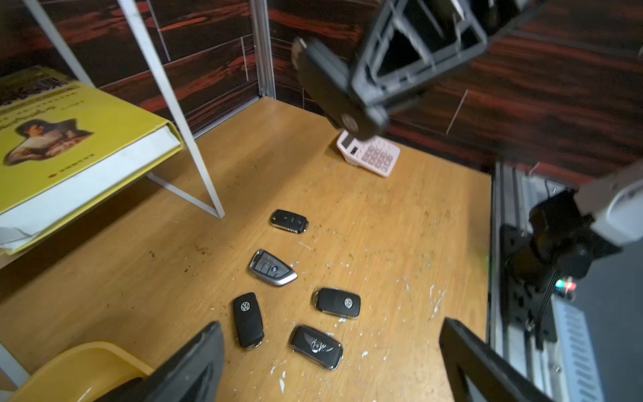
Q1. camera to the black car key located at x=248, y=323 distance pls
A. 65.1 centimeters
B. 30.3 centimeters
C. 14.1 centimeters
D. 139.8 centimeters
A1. B.

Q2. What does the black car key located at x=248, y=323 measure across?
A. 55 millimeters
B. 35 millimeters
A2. B.

